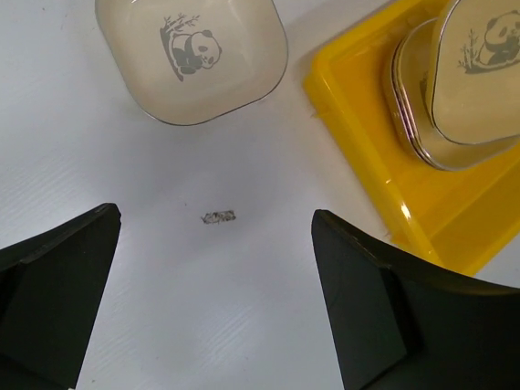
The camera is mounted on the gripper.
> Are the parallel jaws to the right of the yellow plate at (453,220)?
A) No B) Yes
A)
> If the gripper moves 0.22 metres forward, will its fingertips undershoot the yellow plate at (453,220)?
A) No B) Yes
A)
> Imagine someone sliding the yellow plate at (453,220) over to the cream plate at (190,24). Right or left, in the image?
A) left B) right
A)
